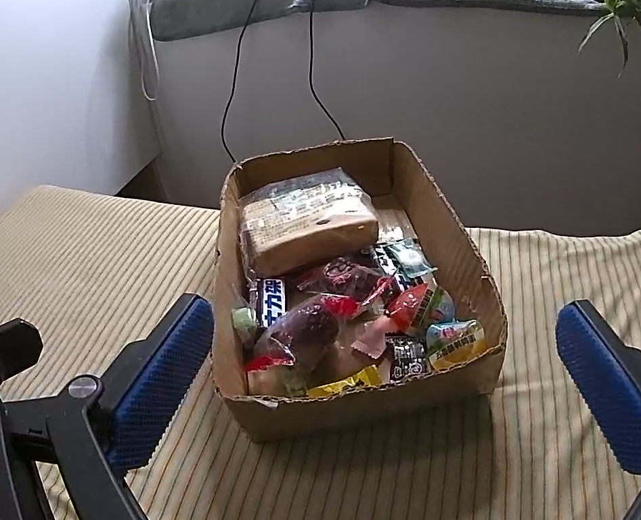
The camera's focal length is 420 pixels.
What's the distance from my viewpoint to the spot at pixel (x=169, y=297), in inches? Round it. Roughly 14 in
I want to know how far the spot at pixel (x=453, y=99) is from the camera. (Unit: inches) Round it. Roughly 23 in
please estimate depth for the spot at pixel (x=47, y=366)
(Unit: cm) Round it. Roughly 30 cm
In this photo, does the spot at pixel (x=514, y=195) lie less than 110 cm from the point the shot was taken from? Yep
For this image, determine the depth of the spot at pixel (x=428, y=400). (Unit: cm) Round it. Roughly 23 cm
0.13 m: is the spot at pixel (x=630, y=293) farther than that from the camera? Yep
